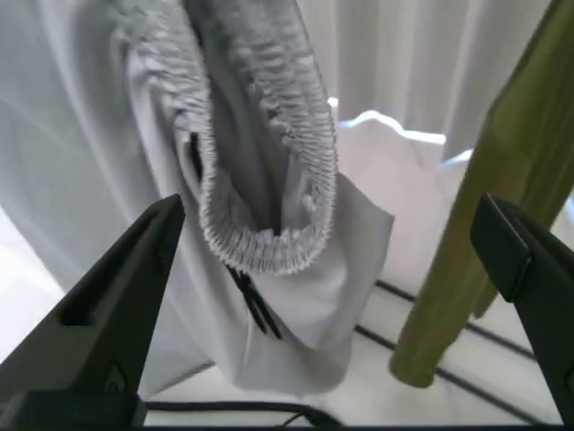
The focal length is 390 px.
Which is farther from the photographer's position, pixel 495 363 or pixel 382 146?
pixel 382 146

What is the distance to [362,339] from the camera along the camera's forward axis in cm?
100.7

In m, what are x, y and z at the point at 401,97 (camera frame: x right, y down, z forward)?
(0.394, -0.410, 1.325)

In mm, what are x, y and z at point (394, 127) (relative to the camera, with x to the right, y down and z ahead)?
(398, -330, 1432)

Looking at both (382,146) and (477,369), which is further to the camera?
(382,146)

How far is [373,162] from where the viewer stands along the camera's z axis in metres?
1.367

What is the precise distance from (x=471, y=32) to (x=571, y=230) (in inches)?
25.40

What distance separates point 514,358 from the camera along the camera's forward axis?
0.925m

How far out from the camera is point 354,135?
1.456 meters

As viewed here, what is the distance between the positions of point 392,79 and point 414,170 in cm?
31.7

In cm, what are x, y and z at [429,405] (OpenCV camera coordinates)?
(33.7, 44.9, 89.6)

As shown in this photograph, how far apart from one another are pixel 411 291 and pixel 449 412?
12.31 inches

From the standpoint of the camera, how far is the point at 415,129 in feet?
4.564

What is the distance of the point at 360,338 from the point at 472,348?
282 mm

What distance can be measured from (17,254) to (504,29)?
5.329ft

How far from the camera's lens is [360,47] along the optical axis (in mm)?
1258

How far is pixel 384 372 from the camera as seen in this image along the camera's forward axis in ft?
3.121

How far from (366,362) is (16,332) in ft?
3.323

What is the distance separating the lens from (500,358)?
3.052 ft

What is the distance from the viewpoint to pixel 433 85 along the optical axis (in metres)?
1.210
